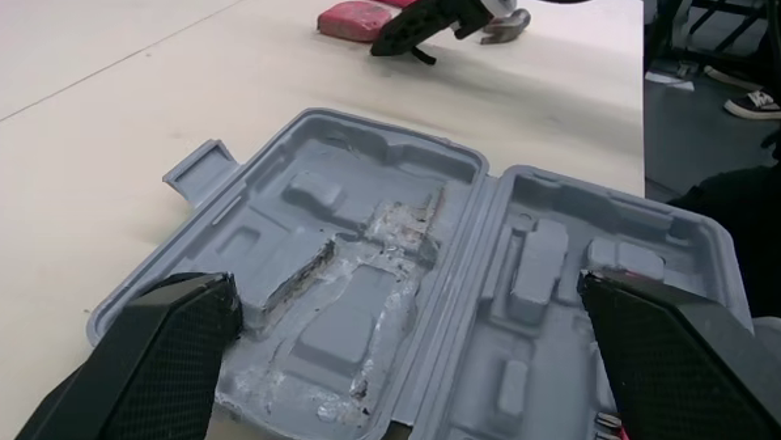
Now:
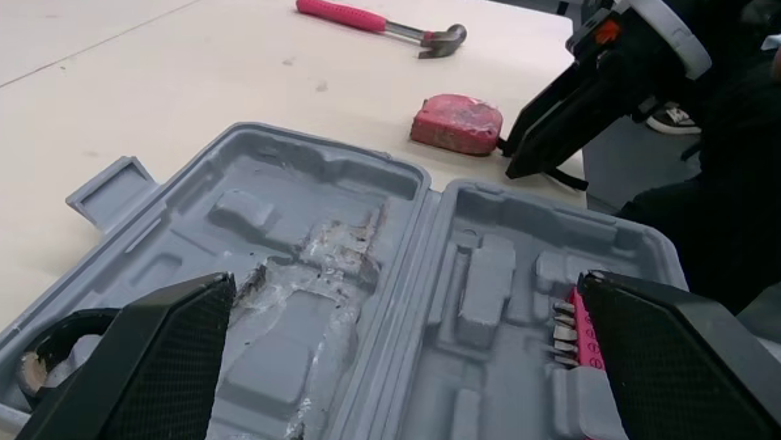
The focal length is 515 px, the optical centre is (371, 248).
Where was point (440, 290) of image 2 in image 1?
[494, 269]
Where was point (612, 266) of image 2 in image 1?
[663, 255]
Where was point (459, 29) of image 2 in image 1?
[523, 14]
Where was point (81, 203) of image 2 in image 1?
[175, 181]
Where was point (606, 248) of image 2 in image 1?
[660, 236]
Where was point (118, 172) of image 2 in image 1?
[205, 153]
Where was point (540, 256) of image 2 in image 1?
[593, 241]
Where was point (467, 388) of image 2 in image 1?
[516, 359]
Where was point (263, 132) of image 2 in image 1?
[331, 118]
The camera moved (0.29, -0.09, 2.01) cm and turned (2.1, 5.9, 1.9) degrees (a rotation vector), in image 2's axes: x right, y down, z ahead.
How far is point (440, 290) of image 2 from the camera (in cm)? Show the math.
Match in image 1: (494, 269)
Lens distortion: small
Without the rotation = (494, 269) rotated by (-2.1, -5.9, -1.9) degrees = (440, 284)
Disparity in y = 284 - 290 = -6 px, too small to triangulate
Estimated depth: about 22.2 cm
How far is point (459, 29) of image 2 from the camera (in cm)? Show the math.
Match in image 1: (523, 14)
Lens distortion: small
Without the rotation = (523, 14) rotated by (-2.1, -5.9, -1.9) degrees = (458, 38)
Disparity in y = 38 - 29 = 9 px, too small to triangulate
Estimated depth: about 50.8 cm
